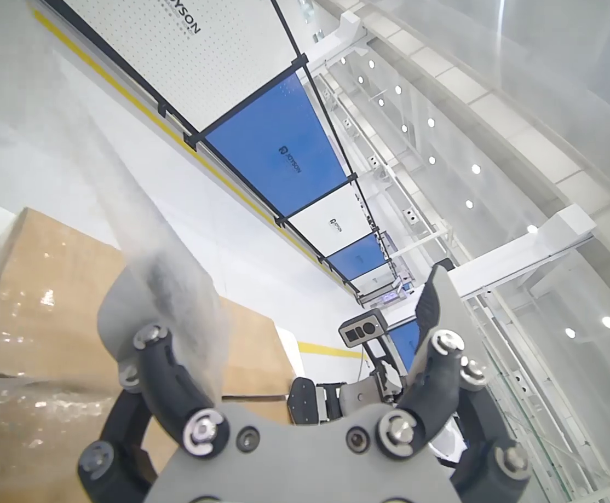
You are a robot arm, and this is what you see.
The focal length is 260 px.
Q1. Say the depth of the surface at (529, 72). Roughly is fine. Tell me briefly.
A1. Around 13 ft.

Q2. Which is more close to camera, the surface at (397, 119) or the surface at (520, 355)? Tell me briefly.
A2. It's the surface at (520, 355).

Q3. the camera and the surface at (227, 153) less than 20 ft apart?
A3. yes

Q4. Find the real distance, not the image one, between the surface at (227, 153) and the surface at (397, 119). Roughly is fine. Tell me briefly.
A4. Estimated: 20 ft.

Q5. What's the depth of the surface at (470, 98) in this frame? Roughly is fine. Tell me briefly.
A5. Around 16 ft.

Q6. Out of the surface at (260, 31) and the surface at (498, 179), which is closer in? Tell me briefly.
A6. The surface at (260, 31) is the nearer one.

